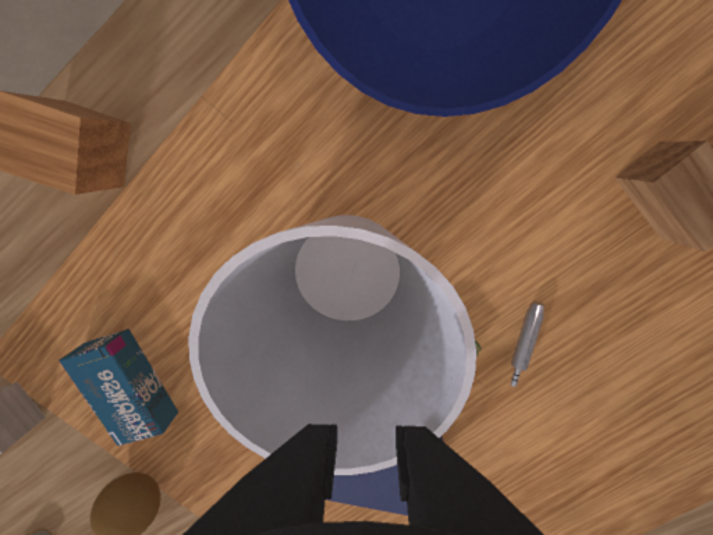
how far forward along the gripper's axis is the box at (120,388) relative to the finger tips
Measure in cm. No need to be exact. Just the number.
8
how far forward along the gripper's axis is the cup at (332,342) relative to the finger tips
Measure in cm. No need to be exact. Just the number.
8
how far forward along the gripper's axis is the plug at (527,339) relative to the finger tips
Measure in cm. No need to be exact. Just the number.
9
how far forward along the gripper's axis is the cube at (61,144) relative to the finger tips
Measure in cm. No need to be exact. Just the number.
7
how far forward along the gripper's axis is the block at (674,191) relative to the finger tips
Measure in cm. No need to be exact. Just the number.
8
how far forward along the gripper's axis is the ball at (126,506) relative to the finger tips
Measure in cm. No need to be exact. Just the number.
7
